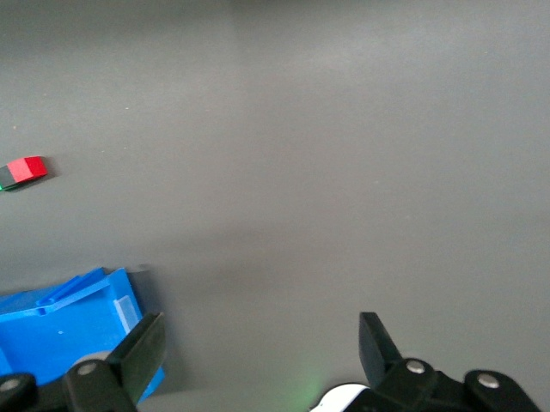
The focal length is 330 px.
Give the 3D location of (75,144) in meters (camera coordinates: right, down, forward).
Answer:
(-0.366, -0.114, 0.597)

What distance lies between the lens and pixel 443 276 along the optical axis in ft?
2.02

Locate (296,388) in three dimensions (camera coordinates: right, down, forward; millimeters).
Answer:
(41, 381, 694)

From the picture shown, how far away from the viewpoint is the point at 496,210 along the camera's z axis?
58.0 cm

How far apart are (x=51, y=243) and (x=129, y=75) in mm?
364

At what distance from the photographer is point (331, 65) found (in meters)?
0.54

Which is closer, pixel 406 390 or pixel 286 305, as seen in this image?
pixel 406 390

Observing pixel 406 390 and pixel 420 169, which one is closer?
pixel 406 390

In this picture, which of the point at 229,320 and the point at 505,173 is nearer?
the point at 505,173

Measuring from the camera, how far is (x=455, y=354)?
651mm

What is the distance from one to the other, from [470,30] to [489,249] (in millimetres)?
372

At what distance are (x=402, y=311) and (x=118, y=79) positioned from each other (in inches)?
26.19

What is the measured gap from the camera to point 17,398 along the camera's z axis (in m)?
0.09

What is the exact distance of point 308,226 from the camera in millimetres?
607

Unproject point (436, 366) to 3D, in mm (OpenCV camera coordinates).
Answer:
(319, 319, 658)

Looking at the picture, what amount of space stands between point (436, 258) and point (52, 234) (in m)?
0.73

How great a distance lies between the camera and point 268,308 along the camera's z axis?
653 mm

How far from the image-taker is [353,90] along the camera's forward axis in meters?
0.55

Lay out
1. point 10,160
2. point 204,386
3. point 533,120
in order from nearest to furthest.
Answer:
point 533,120 → point 10,160 → point 204,386

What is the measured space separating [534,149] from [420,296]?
318mm

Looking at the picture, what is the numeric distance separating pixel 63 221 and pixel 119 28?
36.8cm

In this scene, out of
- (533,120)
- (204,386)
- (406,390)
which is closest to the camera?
(406,390)

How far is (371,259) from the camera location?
0.62 metres
